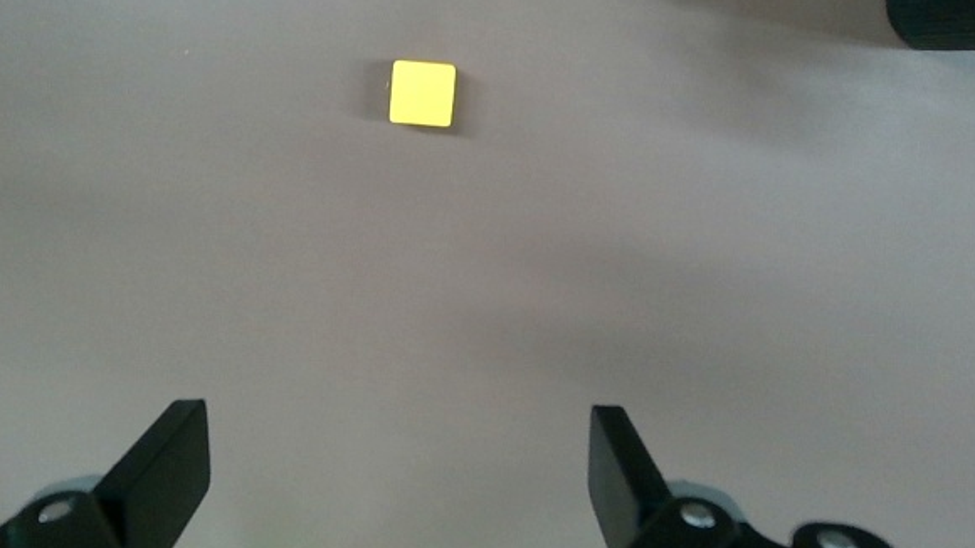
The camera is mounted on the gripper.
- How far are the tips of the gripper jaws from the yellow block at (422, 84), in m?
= 0.384
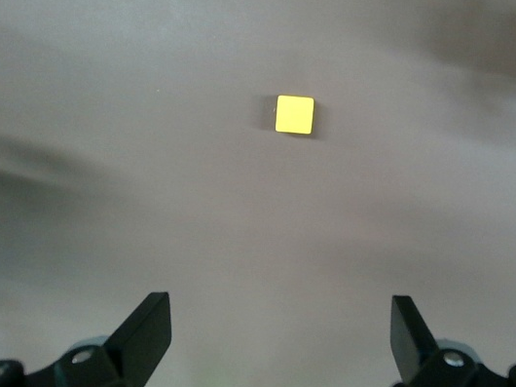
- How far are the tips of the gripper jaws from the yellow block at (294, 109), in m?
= 0.384
